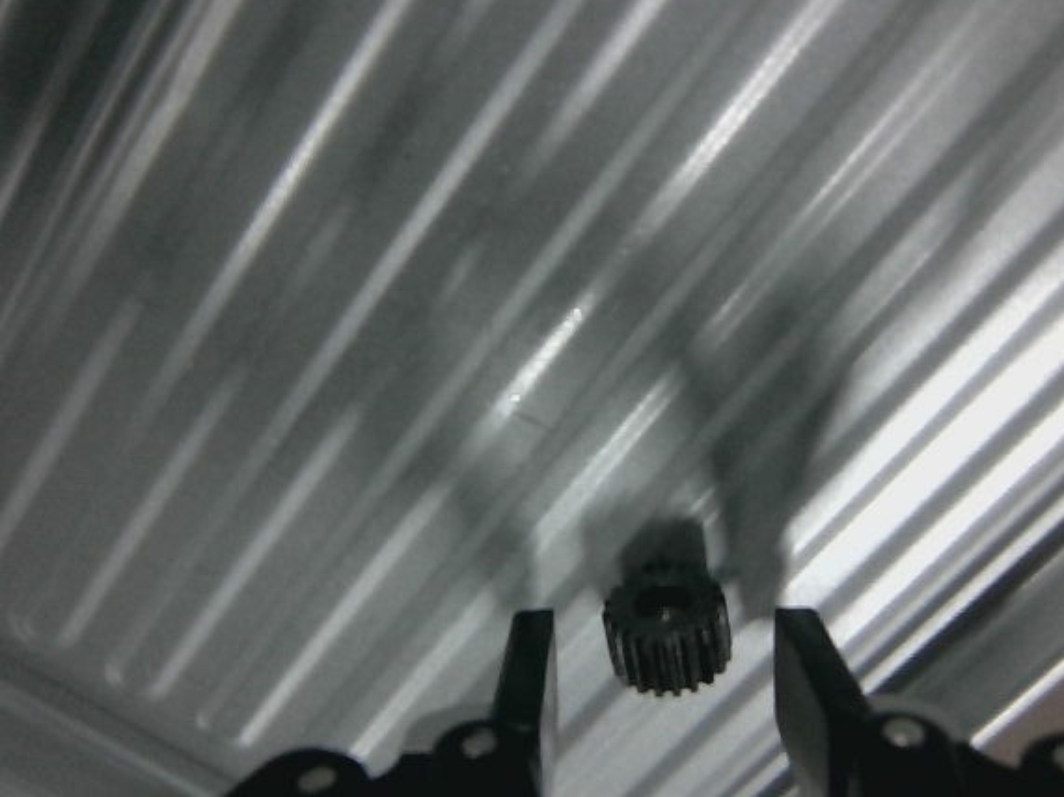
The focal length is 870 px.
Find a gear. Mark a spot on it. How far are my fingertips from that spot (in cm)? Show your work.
Where the fingertips would meet: at (663, 662), depth ~ 16.0 cm
Gear: at (664, 615), depth ~ 15.2 cm
Ahead = object depth - fingertip depth = 15.2 - 16.0 = -0.8 cm
Right of the fingertips ~ -0.1 cm
Down from the fingertips ~ -1.1 cm
Total distance = sqrt(ahead**2 + right**2 + down**2) = sqrt((-0.8)**2 + (-0.1)**2 + (-1.1)**2) = 1.4 cm
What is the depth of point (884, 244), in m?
0.140
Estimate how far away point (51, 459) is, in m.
0.157
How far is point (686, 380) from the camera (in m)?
0.149
